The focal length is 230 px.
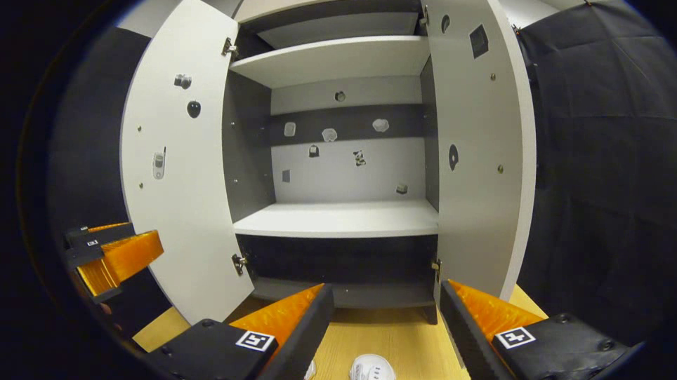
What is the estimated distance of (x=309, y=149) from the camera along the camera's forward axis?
0.694 m

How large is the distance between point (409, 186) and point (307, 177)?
0.319 metres

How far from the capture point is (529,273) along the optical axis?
0.684 meters

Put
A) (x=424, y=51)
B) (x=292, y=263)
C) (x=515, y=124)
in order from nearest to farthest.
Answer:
(x=515, y=124), (x=424, y=51), (x=292, y=263)

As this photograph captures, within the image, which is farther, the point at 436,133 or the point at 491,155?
the point at 436,133

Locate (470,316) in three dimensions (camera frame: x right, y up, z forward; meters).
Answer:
(0.062, -0.075, 0.081)

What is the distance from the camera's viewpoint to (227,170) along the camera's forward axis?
19.22 inches

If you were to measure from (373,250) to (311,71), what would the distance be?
0.644m

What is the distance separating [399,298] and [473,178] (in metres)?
0.366

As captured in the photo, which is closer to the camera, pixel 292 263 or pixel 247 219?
pixel 247 219

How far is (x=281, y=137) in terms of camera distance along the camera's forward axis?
703 mm

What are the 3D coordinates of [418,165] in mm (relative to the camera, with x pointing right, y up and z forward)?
(239, 85, 636)

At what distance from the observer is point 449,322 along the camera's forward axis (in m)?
0.101

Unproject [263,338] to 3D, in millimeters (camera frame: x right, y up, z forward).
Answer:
(-38, -73, 73)

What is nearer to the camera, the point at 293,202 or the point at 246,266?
the point at 246,266

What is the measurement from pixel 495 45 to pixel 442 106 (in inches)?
7.55

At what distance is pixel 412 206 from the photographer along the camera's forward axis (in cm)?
55.2

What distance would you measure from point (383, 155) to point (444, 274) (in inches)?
16.95

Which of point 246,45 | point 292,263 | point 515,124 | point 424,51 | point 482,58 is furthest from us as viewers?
point 292,263

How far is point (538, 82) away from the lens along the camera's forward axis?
572mm

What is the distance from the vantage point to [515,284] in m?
0.138

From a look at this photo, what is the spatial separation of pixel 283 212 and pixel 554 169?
101.5cm

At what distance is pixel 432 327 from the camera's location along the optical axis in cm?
43.1
